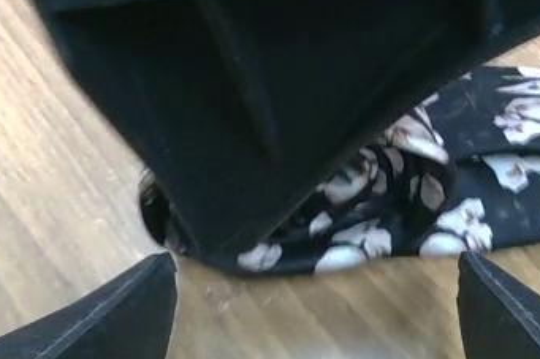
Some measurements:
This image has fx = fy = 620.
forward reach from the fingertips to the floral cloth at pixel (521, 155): 3.6 cm
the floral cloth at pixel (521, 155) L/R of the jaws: Right
